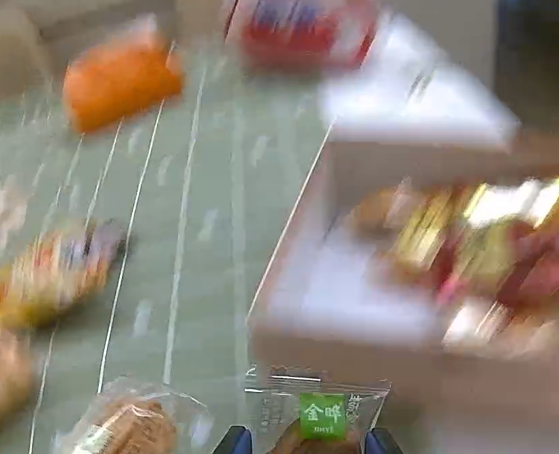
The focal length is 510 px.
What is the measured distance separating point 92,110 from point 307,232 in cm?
39.8

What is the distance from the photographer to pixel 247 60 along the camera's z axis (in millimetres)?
669

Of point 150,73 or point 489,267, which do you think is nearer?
point 489,267

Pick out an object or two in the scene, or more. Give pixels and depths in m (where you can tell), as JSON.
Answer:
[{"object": "open pink box", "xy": [369, 329]}, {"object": "orange box", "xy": [120, 80], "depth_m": 0.617}, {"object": "yellow-red snack bag", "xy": [55, 271], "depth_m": 0.364}, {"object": "biscuit pack", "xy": [127, 438]}, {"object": "green label", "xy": [323, 416], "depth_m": 0.130}]

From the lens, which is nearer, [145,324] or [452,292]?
[452,292]

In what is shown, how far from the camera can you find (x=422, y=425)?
260 mm

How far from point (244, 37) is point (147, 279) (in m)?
0.391

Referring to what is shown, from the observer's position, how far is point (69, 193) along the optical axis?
52.7 centimetres

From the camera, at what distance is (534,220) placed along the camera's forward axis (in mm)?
314

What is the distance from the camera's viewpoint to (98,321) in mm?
369

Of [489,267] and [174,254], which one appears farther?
[174,254]

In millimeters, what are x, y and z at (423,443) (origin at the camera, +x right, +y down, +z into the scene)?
(79, 117, 252)

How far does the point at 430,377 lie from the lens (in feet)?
0.796

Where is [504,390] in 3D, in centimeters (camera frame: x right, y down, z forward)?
(11.5, 8.0, 23.1)

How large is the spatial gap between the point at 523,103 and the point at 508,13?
1.498 metres

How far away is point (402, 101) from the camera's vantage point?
554 mm

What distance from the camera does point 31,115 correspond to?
0.749 m

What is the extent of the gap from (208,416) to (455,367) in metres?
0.149
